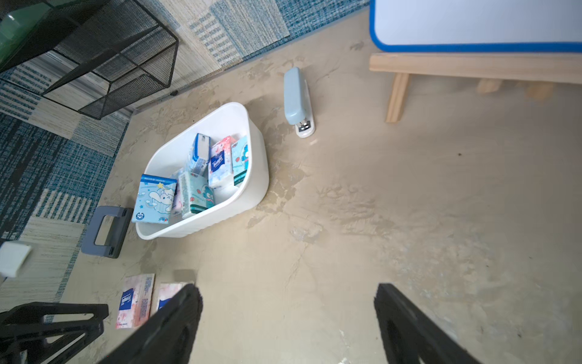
1. Is the storage box at (256, 176) less than 5.5 inches from the camera? Reply YES or NO.
NO
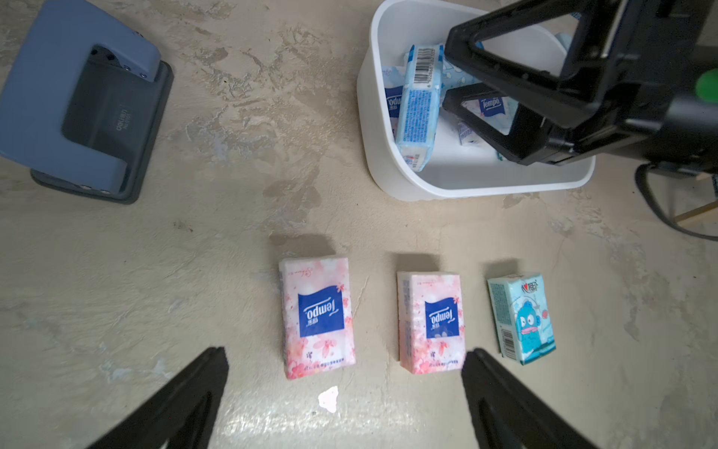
2. Is the surface at (199, 426) less than 2.2 inches from the camera? Reply YES or NO.
NO
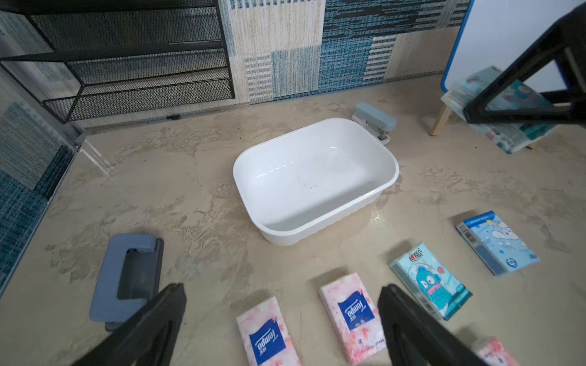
3. Is the grey hole punch at (126, 278) less than 5 inches from the camera? Reply YES or NO.
NO
